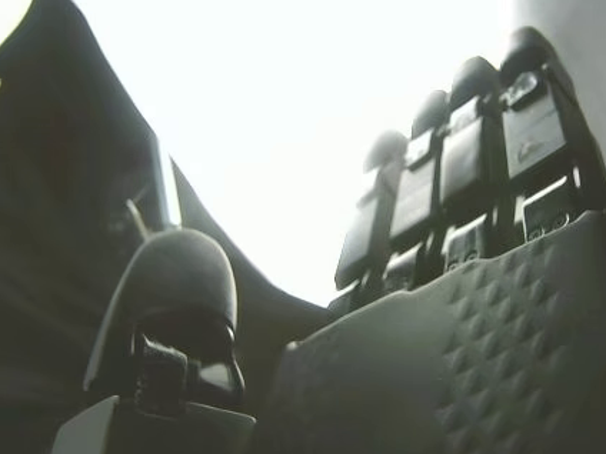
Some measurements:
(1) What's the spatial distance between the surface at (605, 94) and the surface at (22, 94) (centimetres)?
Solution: Close to 77 cm.
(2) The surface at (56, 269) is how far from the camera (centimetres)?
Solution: Depth: 87 cm.
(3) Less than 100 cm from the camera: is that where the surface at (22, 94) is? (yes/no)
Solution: yes
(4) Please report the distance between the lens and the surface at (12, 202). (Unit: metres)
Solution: I'd estimate 0.81 m.
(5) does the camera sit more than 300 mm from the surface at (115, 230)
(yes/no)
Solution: yes
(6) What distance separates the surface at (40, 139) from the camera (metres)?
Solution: 0.78 m.
